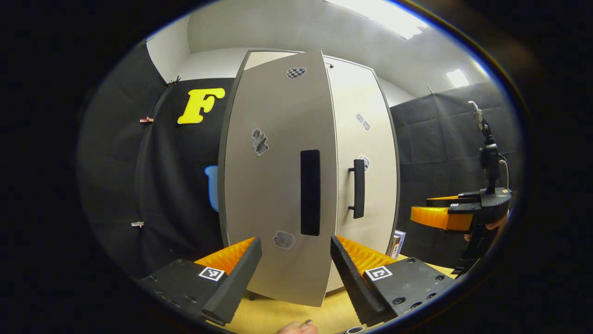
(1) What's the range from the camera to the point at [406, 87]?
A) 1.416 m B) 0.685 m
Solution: A
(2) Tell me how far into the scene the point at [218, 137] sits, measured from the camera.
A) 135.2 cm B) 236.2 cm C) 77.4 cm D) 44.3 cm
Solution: C
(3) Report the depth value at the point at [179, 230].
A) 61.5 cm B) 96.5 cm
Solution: A
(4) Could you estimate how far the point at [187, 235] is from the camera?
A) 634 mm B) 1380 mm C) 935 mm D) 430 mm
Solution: A
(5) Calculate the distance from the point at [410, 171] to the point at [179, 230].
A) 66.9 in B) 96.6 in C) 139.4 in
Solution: A
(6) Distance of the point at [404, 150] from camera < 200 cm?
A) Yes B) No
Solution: A
